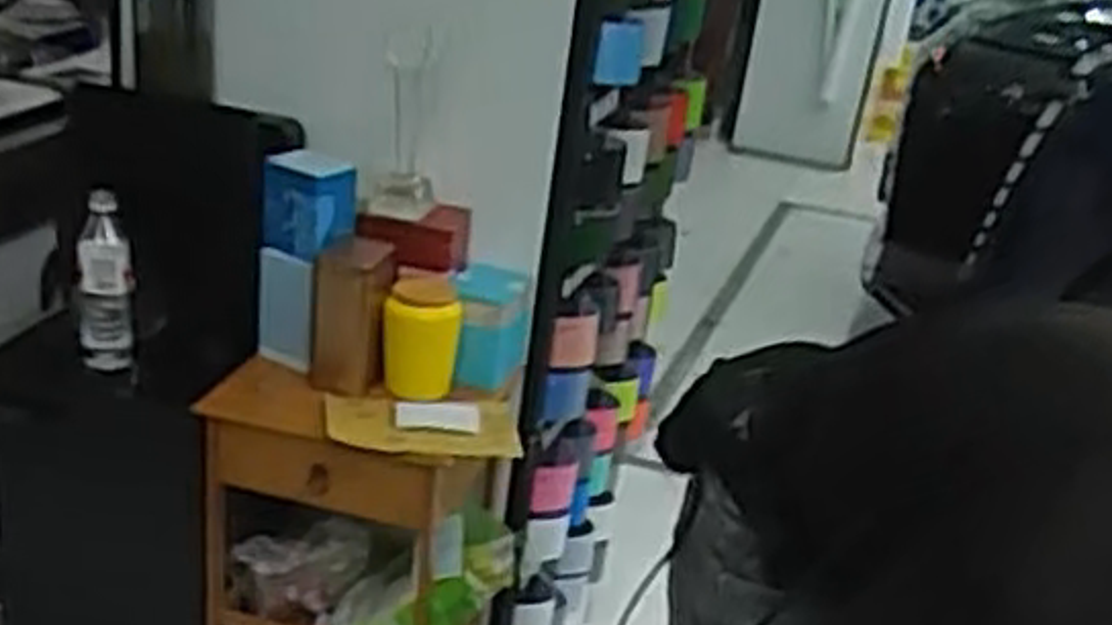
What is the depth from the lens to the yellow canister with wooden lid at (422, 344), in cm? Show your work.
Edge pixels: (421, 271), (421, 402)
Actual size parallel to the image plane: about 15.9 cm
Size in the image = 402 - 271 = 131 px
Focal length: about 1390 px
Distance from the camera = focal length * actual size / size in the image = 1390 * 15.9 / 131 = 168.7 cm
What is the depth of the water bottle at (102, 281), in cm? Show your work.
Edge pixels: (106, 189), (106, 373)
Actual size parallel to the image plane: about 22.3 cm
Size in the image = 373 - 189 = 184 px
Distance from the camera = focal length * actual size / size in the image = 1390 * 22.3 / 184 = 168.5 cm
